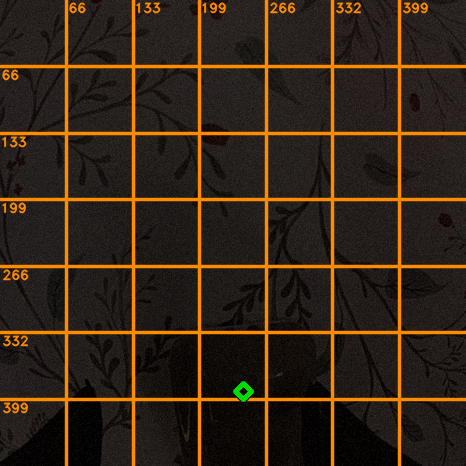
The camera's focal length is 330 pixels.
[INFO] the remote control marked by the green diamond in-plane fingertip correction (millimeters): 13 right; 4 up
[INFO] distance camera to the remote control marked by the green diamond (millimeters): 92
